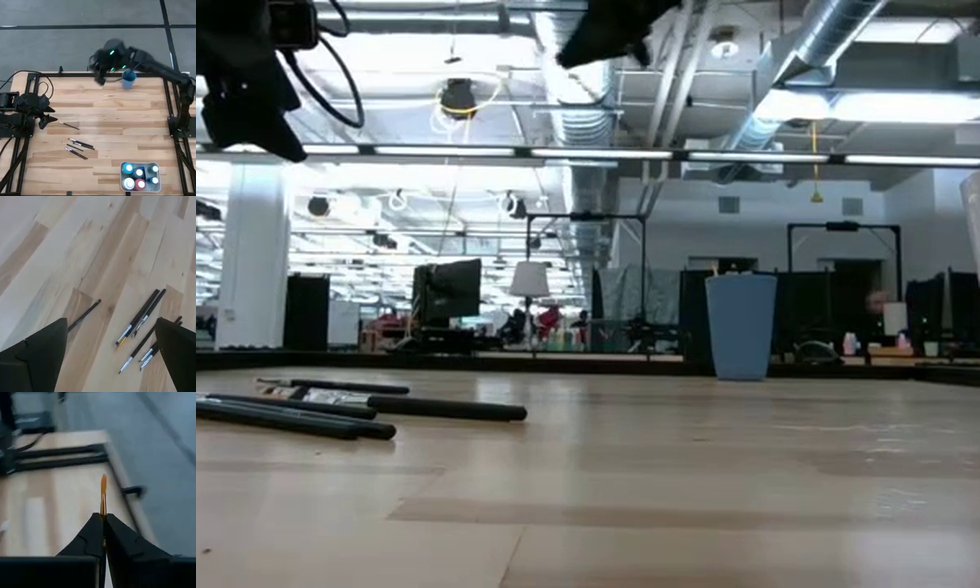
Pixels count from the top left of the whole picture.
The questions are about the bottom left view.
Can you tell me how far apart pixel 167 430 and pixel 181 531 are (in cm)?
140.6

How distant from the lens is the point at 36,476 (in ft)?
1.789

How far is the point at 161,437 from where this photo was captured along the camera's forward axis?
224.0 cm

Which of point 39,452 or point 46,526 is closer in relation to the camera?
point 46,526

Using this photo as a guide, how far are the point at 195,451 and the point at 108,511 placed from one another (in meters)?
2.067

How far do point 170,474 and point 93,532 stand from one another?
6.385 ft

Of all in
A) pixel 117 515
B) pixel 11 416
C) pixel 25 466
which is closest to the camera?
pixel 117 515

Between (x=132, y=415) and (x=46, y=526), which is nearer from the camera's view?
(x=46, y=526)

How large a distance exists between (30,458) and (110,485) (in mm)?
278

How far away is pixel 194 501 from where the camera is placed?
170.1 centimetres

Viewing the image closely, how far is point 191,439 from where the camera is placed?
2293 millimetres

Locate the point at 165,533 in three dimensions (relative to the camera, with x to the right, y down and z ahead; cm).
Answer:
(54.3, 35.3, 145.5)

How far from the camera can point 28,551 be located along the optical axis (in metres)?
0.410

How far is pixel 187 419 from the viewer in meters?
2.571

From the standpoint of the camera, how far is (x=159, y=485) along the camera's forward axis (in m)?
1.755

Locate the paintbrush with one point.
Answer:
[103,495]

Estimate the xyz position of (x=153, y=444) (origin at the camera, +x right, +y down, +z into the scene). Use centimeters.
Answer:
(64.7, -52.9, 212.4)

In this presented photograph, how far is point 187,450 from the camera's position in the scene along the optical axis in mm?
2154
